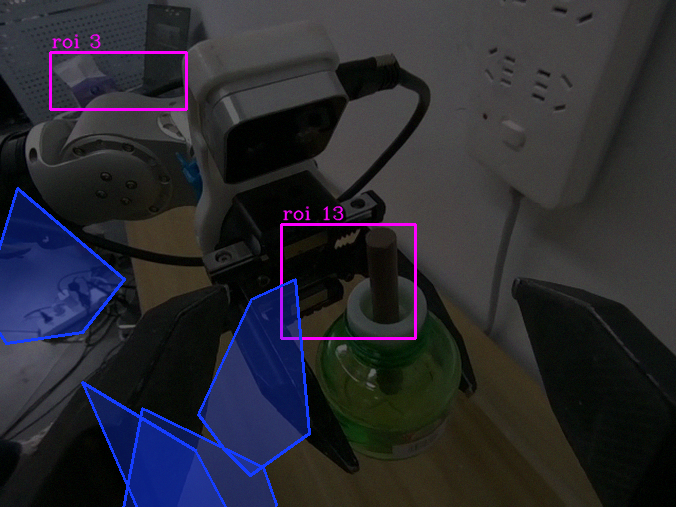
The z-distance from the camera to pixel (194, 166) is 19.1 centimetres.
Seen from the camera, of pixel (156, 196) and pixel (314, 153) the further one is pixel (156, 196).
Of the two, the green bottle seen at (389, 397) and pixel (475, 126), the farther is pixel (475, 126).
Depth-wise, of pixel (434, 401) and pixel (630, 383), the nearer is pixel (630, 383).
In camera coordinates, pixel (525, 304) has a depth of 9.9 centimetres.
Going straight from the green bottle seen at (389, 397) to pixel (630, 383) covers 8.5 centimetres.
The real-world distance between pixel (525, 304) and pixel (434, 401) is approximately 5.7 centimetres.
